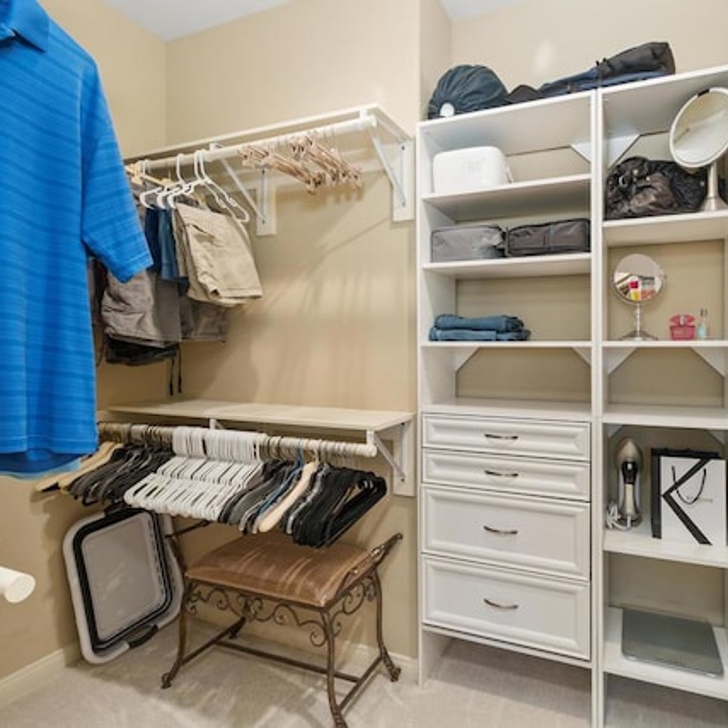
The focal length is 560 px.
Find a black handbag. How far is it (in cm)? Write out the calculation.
Pixel: (652, 188)
Opposite edges: (604, 191), (704, 186)
Apparent size = sqrt((704 - 604)^2 + (191 - 186)^2) = 100 px
Physical size ≈ 37.9 cm
Depth = focal length * physical size / apparent size = 560 * 37.9 / 100 = 212.2 cm
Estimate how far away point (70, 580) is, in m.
2.551
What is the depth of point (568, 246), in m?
2.172
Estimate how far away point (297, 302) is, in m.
2.785
